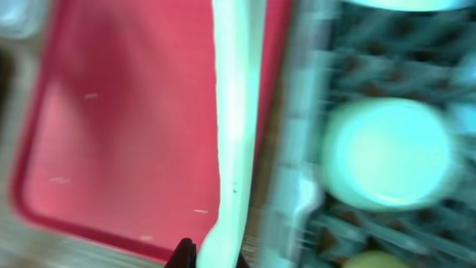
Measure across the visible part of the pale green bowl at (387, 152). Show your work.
True size ≈ 10.3 cm
Opposite edges: (393, 98), (393, 211)
Size in pixels = 211 - 98 = 113 px
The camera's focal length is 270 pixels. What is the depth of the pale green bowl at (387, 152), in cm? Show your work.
Distance = focal length · true size / size in pixels = 270 · 10.3 / 113 = 24.6 cm
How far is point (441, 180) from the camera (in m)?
0.23
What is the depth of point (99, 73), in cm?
36.8
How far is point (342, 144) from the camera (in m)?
0.26
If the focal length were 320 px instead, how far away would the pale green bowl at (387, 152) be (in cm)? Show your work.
Distance = focal length · true size / size in pixels = 320 · 10.3 / 113 = 29.2 cm
